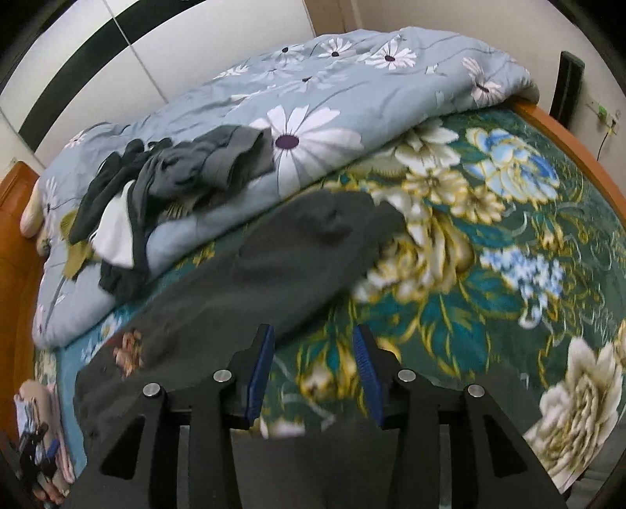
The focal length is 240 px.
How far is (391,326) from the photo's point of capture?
0.239 m

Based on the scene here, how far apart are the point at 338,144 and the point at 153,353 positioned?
0.416 m

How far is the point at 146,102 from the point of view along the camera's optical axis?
3.193 feet

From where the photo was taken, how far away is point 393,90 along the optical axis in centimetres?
31.3

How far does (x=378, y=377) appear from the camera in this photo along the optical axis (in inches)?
3.02

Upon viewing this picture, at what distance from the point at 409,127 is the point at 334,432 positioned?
1.477 feet

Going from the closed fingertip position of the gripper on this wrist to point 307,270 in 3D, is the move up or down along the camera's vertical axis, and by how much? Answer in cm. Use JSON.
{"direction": "up", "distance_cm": 3.6}

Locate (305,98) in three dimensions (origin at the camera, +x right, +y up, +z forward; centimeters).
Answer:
(-1.4, 33.0, 38.0)

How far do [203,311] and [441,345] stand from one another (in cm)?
28.3

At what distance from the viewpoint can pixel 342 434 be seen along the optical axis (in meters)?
0.202

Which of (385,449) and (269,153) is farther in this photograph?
(269,153)

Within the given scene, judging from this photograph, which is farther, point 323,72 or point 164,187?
point 323,72

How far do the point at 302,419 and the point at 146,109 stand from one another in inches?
70.16

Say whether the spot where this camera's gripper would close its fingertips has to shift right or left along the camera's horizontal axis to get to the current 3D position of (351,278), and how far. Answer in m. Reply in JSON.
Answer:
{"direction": "right", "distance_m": 0.039}

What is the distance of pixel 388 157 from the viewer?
347 millimetres

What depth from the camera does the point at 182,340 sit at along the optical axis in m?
0.282

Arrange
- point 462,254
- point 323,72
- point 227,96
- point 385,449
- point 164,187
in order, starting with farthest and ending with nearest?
point 227,96 > point 323,72 > point 164,187 > point 462,254 > point 385,449

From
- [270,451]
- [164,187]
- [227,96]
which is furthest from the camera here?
[227,96]

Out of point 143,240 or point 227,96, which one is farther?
point 227,96

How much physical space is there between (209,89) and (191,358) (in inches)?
39.30

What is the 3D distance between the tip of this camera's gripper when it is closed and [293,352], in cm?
13.8

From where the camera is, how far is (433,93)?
0.301 meters

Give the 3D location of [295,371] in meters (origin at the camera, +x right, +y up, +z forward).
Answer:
(-0.018, -0.109, 0.244)

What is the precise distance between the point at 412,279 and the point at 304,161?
0.720 feet

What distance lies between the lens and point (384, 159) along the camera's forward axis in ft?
1.136

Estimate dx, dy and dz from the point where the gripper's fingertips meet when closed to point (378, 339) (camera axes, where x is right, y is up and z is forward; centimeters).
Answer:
(6.7, -3.5, 10.8)

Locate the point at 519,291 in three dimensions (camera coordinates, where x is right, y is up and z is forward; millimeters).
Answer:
(245, -25, 207)
